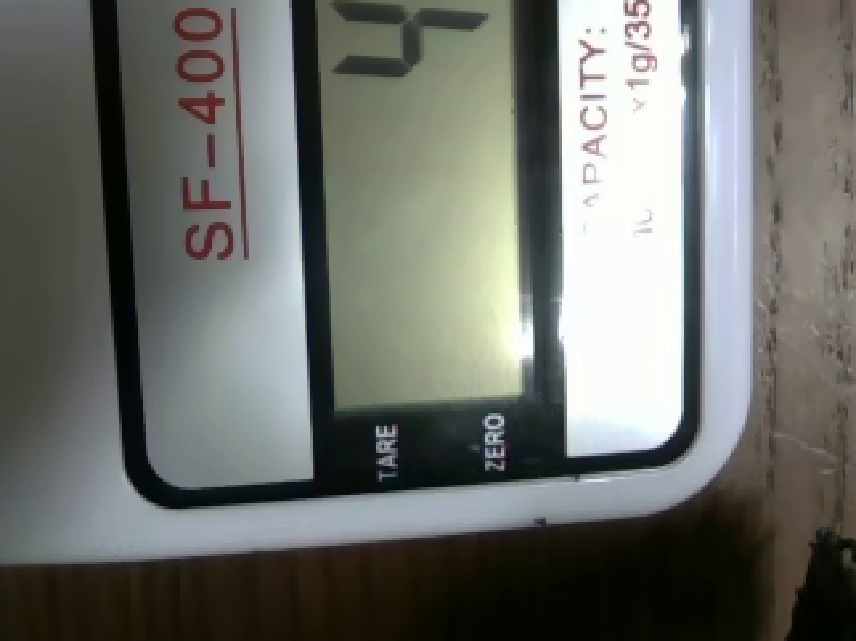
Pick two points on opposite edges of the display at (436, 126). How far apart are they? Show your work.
Real span ≈ 1.9 cm
Edge pixels: (322, 131), (515, 124)
Span in pixels = √((515 − 322)² + (131 − 124)²) = 193 px
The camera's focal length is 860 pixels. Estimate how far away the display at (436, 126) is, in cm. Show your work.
Distance = focal length × real span ÷ span in pixels = 860 × 1.9 ÷ 193 = 8.5 cm
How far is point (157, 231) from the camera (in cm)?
8.2
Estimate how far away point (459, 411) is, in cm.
8.8
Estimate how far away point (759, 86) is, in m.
0.101
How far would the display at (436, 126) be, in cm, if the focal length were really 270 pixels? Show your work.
Distance = focal length × real span ÷ span in pixels = 270 × 1.9 ÷ 193 = 2.7 cm
